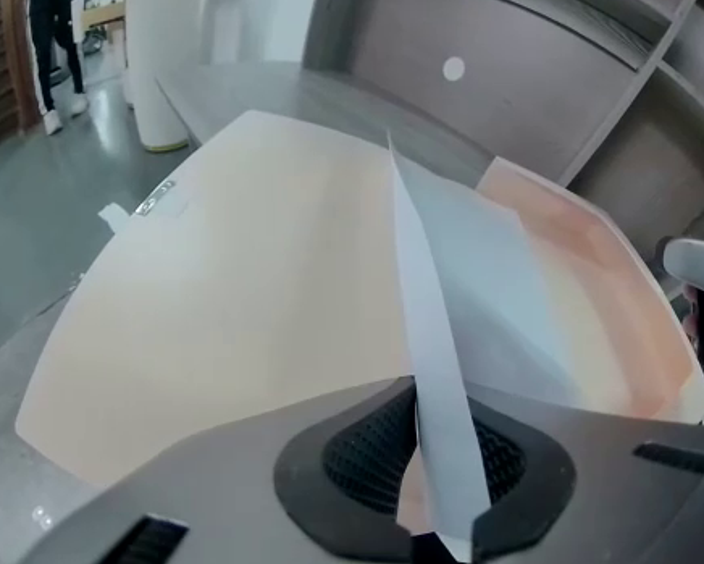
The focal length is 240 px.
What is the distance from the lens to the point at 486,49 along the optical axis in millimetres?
287

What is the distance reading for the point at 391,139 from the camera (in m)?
0.321

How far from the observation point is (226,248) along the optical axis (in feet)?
0.492

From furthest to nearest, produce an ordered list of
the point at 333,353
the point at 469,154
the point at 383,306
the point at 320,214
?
1. the point at 469,154
2. the point at 320,214
3. the point at 383,306
4. the point at 333,353

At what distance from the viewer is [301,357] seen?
0.125 meters

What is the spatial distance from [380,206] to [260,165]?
0.110 metres

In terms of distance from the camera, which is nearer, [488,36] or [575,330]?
[575,330]

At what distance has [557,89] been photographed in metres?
0.242

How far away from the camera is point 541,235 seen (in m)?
0.253

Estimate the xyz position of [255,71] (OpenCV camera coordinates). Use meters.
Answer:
(-0.226, -0.423, 0.405)

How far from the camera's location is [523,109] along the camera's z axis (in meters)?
0.306

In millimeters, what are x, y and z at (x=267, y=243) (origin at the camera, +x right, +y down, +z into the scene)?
(-56, -24, 160)

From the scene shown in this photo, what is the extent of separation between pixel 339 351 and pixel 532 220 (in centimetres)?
31.3

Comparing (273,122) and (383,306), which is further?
(273,122)

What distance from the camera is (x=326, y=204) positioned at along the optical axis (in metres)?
0.189

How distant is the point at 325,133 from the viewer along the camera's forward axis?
0.818ft

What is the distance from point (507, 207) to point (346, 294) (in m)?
0.278

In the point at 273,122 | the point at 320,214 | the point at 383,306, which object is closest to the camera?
the point at 383,306

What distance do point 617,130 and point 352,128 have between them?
17.52 inches

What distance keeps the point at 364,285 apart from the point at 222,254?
90 mm

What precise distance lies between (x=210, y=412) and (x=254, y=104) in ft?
1.268

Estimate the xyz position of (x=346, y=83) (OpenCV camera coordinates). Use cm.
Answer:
(-3.5, -44.5, 45.6)

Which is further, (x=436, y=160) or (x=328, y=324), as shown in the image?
(x=436, y=160)
